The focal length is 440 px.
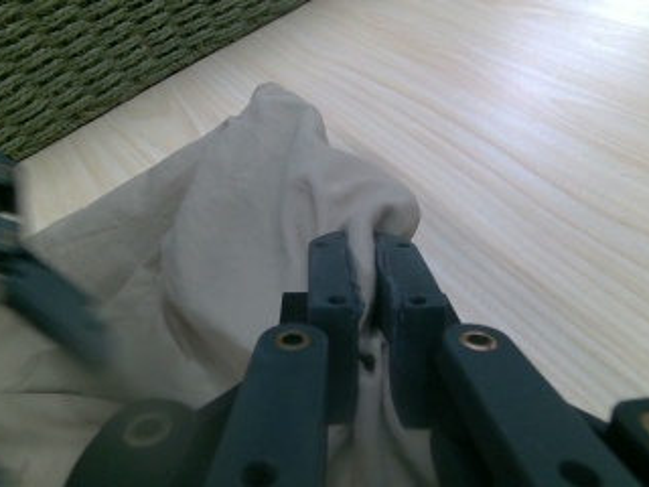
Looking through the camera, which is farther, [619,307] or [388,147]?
[388,147]

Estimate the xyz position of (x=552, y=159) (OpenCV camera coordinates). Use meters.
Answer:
(0.114, -0.042, 0.220)

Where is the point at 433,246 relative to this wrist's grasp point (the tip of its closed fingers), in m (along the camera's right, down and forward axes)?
(0.042, -0.005, 0.088)

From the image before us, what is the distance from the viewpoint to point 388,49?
0.997 ft

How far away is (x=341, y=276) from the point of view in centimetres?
8.8

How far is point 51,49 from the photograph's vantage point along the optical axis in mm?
273

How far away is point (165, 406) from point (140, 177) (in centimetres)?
21.0

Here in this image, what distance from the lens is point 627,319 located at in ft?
0.546

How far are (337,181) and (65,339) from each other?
0.348 ft

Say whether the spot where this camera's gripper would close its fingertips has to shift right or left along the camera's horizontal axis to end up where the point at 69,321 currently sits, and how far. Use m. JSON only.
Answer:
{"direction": "left", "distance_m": 0.074}

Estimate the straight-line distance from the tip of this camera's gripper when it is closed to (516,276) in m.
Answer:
0.102

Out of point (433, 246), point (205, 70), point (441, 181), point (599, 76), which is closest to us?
point (433, 246)

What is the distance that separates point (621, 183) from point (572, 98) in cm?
6.6

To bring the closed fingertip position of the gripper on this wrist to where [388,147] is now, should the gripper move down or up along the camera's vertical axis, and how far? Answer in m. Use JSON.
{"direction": "up", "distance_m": 0.060}

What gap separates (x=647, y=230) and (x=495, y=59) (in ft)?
0.476

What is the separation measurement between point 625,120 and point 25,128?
359 mm

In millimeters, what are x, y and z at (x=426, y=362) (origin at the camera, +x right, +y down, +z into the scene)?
(18, 21, 79)

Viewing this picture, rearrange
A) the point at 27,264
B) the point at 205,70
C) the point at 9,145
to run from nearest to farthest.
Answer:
the point at 27,264, the point at 9,145, the point at 205,70

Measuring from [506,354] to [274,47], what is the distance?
0.318m

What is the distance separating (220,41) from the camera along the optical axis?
34.0 cm

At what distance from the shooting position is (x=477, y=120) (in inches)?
9.69

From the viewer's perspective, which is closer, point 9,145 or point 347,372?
point 347,372

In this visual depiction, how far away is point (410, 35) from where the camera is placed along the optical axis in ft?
1.016

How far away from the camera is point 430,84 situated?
27.2cm

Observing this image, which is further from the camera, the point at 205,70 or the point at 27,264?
the point at 205,70

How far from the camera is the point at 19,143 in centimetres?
28.9

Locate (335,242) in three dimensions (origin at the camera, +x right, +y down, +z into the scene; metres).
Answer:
(0.003, 0.000, 0.110)
